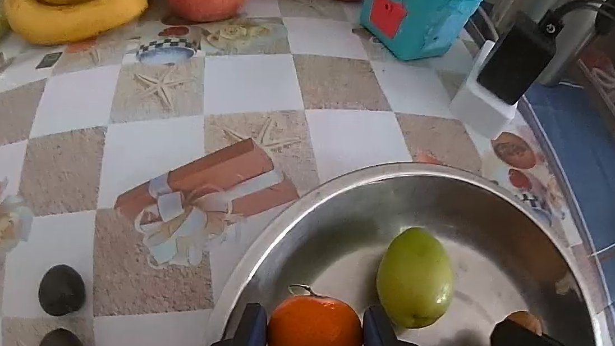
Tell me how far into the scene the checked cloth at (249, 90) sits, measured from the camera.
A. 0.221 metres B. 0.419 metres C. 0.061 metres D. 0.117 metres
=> A. 0.221 metres
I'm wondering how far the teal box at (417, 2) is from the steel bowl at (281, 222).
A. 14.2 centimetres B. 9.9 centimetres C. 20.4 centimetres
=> C. 20.4 centimetres
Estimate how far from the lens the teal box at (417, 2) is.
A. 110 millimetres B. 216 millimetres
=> B. 216 millimetres
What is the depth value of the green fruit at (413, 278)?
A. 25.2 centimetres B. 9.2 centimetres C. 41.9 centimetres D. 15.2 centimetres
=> D. 15.2 centimetres
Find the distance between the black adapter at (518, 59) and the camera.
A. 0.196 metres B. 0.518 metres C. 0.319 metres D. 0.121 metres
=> A. 0.196 metres
